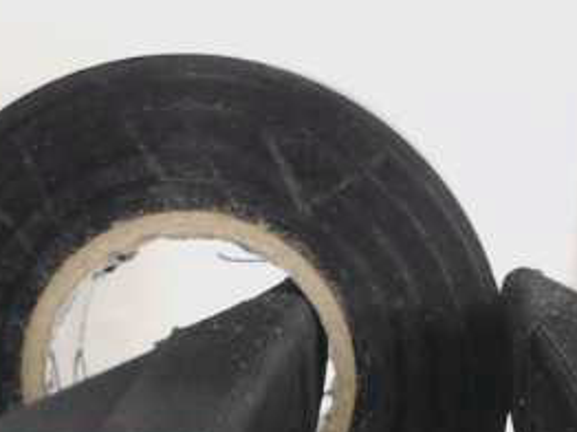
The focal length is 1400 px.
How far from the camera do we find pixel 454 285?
0.468 ft

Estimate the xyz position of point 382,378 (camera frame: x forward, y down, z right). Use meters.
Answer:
(0.144, 0.017, 0.010)

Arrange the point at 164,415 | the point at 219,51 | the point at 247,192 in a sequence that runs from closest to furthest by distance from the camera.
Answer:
the point at 164,415, the point at 247,192, the point at 219,51

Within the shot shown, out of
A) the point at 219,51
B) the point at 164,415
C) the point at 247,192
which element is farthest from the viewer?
the point at 219,51

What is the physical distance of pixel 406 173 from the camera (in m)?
0.14

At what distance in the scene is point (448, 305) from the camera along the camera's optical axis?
0.14m

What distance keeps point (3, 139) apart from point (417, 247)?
0.140ft

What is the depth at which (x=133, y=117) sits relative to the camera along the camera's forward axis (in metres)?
0.14

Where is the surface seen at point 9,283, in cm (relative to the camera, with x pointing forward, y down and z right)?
(14.3, 0.7, -2.8)

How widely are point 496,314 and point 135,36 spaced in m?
0.11

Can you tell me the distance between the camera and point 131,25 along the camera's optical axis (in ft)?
0.77

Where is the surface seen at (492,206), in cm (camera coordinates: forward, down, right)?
(23.0, -0.2, 3.3)

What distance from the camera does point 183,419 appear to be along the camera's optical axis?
11.0cm

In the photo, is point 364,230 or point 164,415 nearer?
point 164,415

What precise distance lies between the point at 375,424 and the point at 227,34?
0.10m

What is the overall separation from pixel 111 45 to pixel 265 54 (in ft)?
0.08

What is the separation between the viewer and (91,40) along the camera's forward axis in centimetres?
23.4

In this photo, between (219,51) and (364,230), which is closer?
(364,230)

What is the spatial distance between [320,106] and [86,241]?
0.089 ft

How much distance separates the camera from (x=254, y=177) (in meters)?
0.14

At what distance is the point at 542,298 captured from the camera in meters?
0.14
